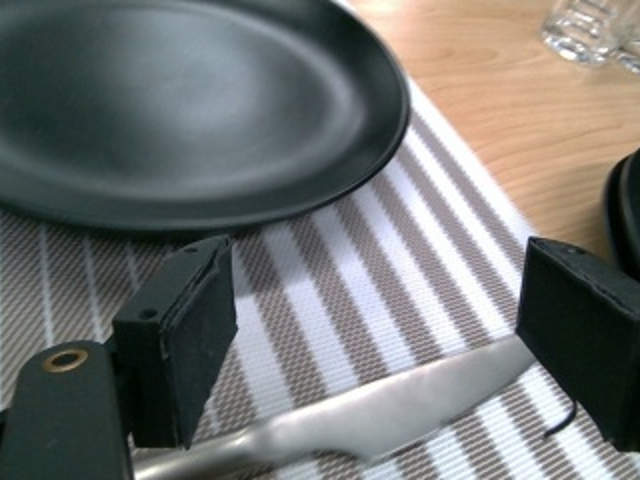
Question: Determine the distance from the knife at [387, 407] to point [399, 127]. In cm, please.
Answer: around 11.4cm

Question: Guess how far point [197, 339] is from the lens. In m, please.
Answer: around 0.079m

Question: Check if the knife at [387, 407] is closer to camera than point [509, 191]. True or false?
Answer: true

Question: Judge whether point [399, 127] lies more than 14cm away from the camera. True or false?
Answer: true

